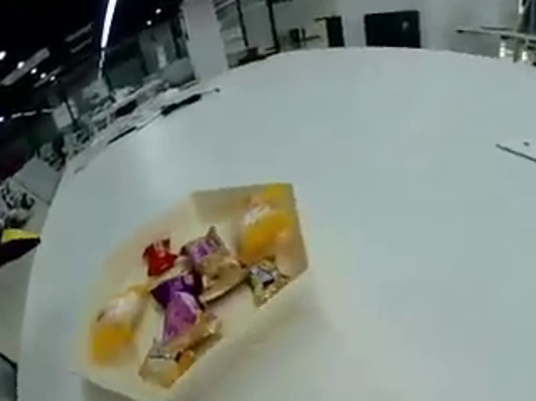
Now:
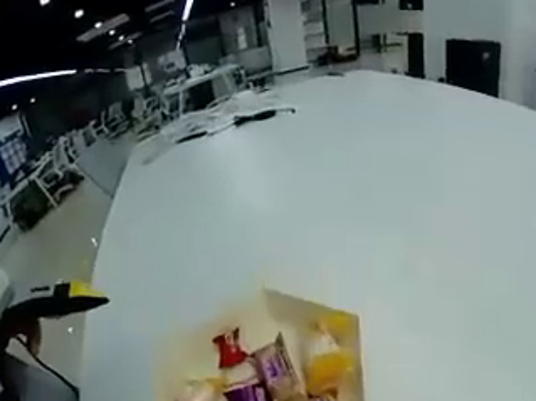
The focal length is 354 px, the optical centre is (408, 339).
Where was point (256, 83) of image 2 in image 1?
[180, 87]
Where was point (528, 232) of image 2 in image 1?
[464, 121]
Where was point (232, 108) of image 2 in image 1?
[159, 104]
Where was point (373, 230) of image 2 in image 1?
[305, 142]
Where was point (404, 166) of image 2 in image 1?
[331, 99]
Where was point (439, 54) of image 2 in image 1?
[358, 31]
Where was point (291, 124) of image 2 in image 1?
[217, 101]
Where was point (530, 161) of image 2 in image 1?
[457, 80]
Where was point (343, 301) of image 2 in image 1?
hidden
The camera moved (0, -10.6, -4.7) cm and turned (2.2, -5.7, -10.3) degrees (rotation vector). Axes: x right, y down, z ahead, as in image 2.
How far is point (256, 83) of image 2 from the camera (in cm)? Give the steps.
In image 1: (180, 87)
Lens distortion: too large to triangulate
Depth ≈ 423.3 cm
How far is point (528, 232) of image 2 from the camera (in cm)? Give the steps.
In image 1: (464, 121)
Lens distortion: too large to triangulate
Depth ≈ 44.4 cm
